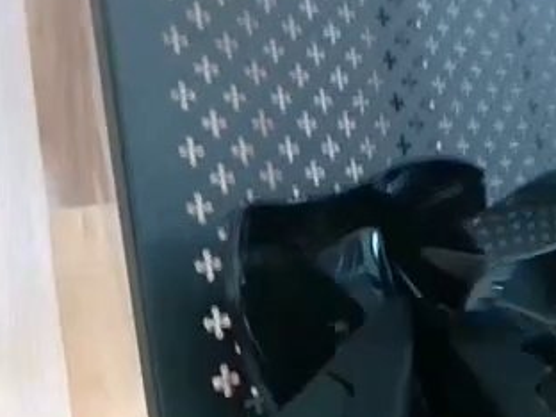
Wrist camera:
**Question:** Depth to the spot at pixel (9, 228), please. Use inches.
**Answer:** roughly 11.2 in

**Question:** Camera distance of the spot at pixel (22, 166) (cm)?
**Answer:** roughly 29.1 cm

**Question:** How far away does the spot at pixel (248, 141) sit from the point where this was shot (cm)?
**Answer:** roughly 17.5 cm

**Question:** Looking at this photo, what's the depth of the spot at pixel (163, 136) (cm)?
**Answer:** roughly 16.3 cm

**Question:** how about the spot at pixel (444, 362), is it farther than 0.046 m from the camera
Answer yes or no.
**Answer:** yes

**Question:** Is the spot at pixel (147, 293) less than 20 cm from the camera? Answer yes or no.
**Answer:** yes

